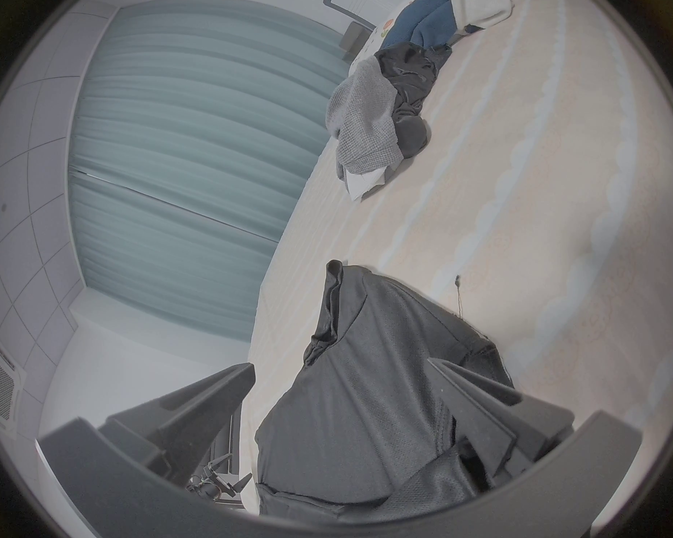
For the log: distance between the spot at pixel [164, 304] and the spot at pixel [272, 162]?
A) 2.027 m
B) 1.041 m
A)
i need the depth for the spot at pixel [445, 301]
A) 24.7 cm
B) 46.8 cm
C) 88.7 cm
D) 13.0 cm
D)
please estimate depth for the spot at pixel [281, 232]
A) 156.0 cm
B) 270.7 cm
A)
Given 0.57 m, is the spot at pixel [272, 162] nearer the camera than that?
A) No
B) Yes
A)
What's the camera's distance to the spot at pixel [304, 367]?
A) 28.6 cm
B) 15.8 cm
A)
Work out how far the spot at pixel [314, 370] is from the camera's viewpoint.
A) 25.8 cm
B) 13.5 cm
A)
